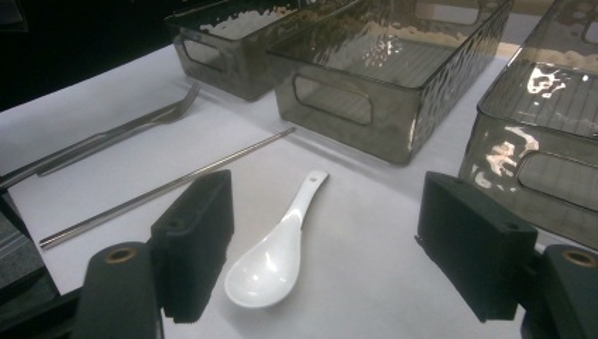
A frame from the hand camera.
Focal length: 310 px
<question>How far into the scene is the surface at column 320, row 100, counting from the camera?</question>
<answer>Approximately 292 millimeters</answer>
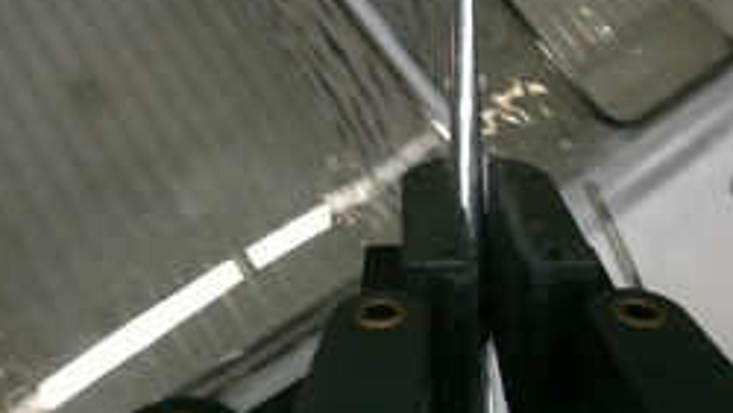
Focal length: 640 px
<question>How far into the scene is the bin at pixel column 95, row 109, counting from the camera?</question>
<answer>Approximately 250 millimeters</answer>
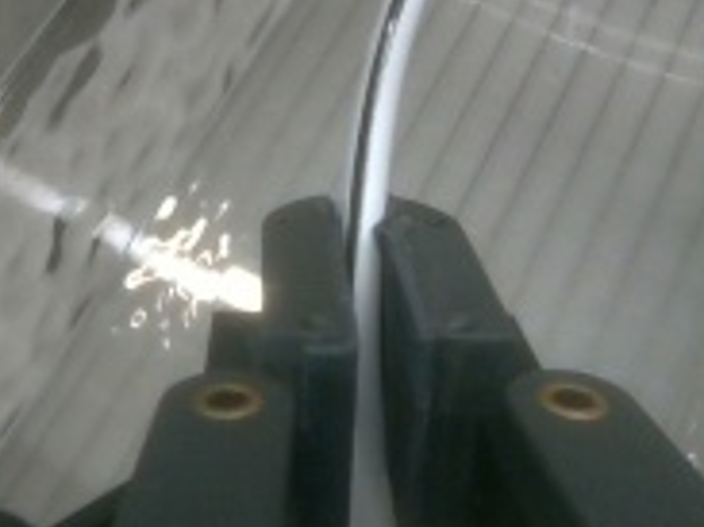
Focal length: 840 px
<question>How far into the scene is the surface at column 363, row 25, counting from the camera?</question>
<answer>Approximately 228 millimeters</answer>
